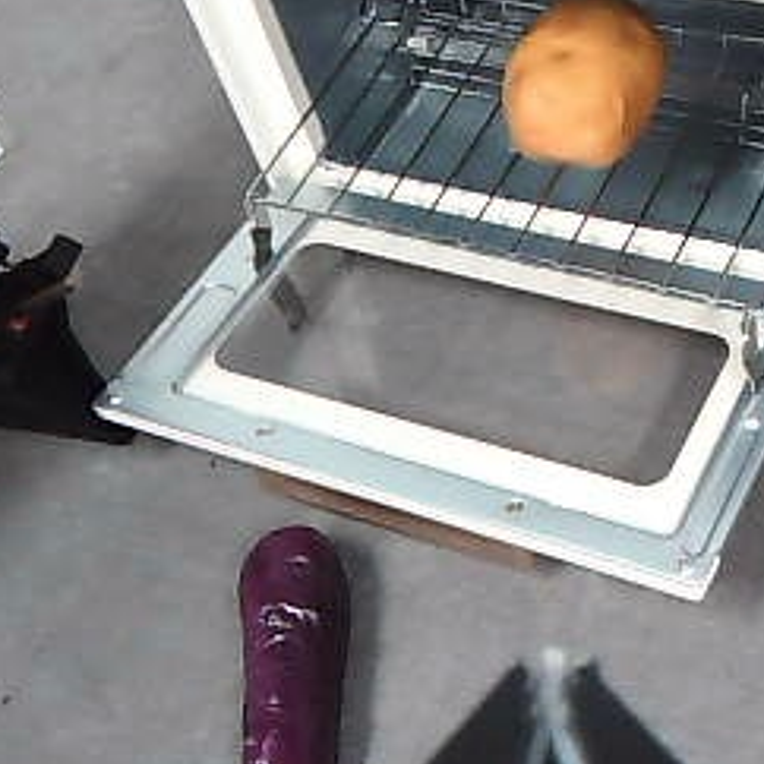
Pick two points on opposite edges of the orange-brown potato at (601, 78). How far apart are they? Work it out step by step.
Physical size ≈ 6.5 cm
Endpoints: (506, 78), (661, 78)
Apparent size = 661 - 506 = 155 px
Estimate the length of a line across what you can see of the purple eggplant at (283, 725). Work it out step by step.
Physical size ≈ 3.5 cm
Endpoints: (246, 725), (337, 726)
Apparent size = √((337 - 246)² + (726 - 725)²) = 91 px
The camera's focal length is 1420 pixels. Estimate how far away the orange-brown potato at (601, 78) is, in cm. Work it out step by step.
Depth = focal length · physical size / apparent size = 1420 · 6.5 / 155 = 59.5 cm
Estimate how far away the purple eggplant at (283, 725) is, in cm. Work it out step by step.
Depth = focal length · physical size / apparent size = 1420 · 3.5 / 91 = 54.6 cm
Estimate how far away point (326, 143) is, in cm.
68.6
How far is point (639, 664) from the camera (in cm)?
57.5
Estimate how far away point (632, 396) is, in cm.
65.6
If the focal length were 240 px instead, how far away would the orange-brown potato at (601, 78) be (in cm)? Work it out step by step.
Depth = focal length · physical size / apparent size = 240 · 6.5 / 155 = 10.1 cm
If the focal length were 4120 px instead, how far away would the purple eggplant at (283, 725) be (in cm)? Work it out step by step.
Depth = focal length · physical size / apparent size = 4120 · 3.5 / 91 = 158.5 cm
